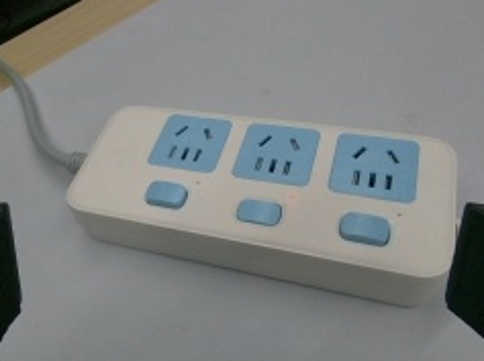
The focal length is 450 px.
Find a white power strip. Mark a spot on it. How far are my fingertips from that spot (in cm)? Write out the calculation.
Where the fingertips would meet: at (238, 243), depth ≈ 11.4 cm
White power strip: at (313, 204), depth ≈ 18.2 cm
Ahead = object depth - fingertip depth = 18.2 - 11.4 = 6.8 cm
Right of the fingertips ≈ 3.7 cm
Down from the fingertips ≈ -1.1 cm
Total distance = √(ahead² + right² + down²) = √(6.8² + 3.7² + (-1.1)²) = 7.8 cm
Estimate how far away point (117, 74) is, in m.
0.301
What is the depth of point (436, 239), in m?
0.165
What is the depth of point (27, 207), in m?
0.246
